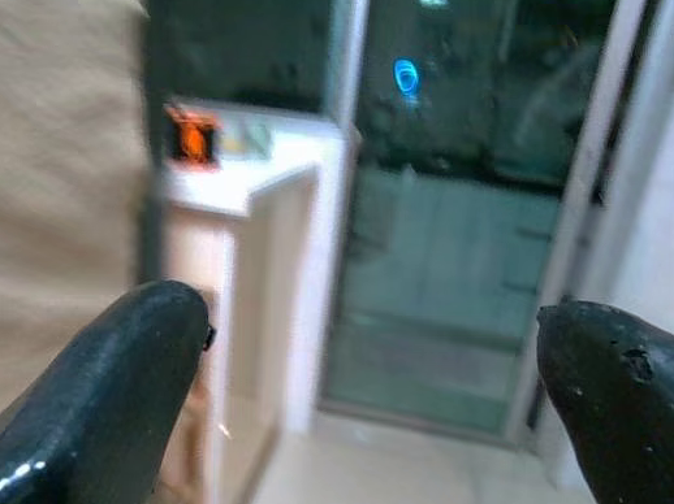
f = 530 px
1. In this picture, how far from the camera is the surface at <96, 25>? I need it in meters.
0.448 m
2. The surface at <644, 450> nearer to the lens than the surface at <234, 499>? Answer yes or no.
yes
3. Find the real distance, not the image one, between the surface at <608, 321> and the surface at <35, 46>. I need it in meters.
0.431 m
